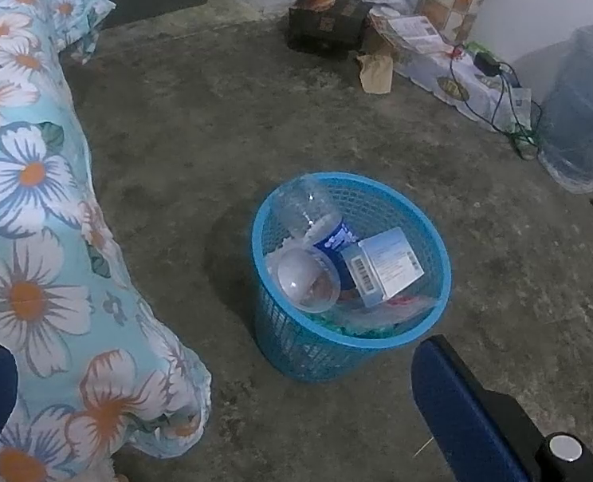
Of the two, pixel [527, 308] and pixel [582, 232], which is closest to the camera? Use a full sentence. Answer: Of pixel [527, 308] and pixel [582, 232], the camera is closer to pixel [527, 308].
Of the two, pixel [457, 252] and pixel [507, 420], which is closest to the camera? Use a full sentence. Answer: Of pixel [457, 252] and pixel [507, 420], the camera is closer to pixel [507, 420].
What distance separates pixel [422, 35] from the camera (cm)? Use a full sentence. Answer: The depth of pixel [422, 35] is 122.3 cm.
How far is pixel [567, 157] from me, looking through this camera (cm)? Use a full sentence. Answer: The range from the camera to pixel [567, 157] is 115.3 cm.
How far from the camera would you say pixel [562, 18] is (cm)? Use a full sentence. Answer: The distance between the camera and pixel [562, 18] comes out to 115.3 cm.
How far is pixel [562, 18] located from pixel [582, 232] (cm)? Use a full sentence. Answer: Between pixel [562, 18] and pixel [582, 232], the distance is 60.1 cm.
